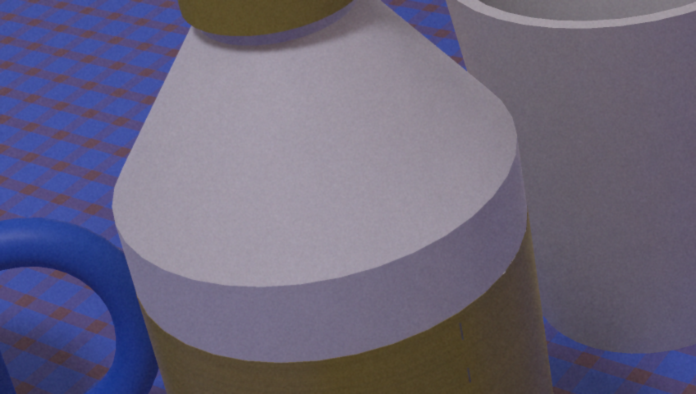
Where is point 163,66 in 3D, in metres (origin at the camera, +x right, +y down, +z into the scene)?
(-0.060, -0.042, 0.535)

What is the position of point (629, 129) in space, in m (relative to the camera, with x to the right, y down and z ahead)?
(0.057, -0.014, 0.333)

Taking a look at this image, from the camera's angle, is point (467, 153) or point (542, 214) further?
point (542, 214)

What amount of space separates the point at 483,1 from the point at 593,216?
57 mm

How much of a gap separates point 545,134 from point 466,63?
26mm

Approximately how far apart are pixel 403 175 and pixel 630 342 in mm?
143

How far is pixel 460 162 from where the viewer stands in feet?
0.829

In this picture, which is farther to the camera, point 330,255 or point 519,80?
point 519,80

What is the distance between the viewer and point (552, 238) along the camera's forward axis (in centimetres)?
36.3

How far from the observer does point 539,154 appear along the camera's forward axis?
1.139 feet

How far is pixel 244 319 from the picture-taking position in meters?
0.250

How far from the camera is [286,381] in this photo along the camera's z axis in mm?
255

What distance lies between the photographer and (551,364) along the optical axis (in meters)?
0.378

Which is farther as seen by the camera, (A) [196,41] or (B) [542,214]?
(B) [542,214]

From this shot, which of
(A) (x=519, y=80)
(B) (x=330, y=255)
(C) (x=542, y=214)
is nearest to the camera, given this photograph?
(B) (x=330, y=255)

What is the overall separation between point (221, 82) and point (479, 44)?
10.3cm

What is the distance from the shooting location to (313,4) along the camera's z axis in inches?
9.51

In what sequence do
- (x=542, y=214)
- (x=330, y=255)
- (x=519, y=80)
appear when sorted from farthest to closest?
(x=542, y=214) → (x=519, y=80) → (x=330, y=255)

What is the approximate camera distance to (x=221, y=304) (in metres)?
0.250

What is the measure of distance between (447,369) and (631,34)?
0.301 ft

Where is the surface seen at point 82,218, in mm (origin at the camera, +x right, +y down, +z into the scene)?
(-75, 6, 466)

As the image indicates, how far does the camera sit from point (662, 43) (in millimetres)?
320
